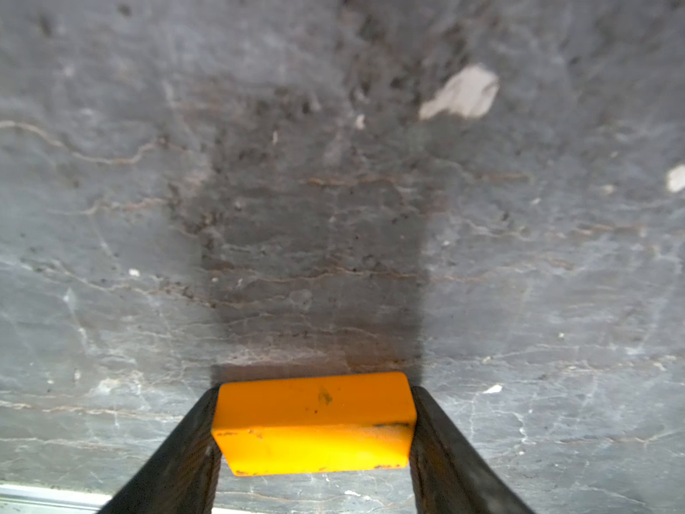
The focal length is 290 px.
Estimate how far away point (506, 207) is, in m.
0.062
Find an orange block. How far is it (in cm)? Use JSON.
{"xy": [326, 423], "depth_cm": 8.1}
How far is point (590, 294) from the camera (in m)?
0.076
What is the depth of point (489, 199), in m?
0.061
